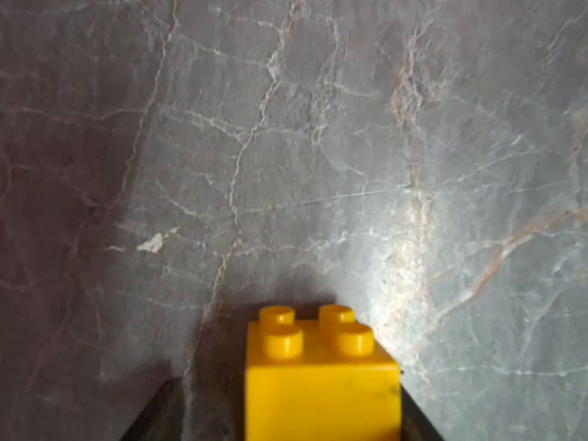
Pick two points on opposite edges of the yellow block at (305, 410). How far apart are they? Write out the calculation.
Actual span ≈ 3.1 cm
Opposite edges: (245, 410), (400, 410)
Span in pixels = 400 - 245 = 155 px
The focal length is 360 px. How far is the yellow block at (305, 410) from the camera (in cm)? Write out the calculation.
Depth = focal length · actual span / span in pixels = 360 · 3.1 / 155 = 7.2 cm
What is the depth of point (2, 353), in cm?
9.8
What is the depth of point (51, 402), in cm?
9.9
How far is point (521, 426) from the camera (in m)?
0.108
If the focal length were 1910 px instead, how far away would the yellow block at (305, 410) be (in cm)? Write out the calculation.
Depth = focal length · actual span / span in pixels = 1910 · 3.1 / 155 = 38.2 cm
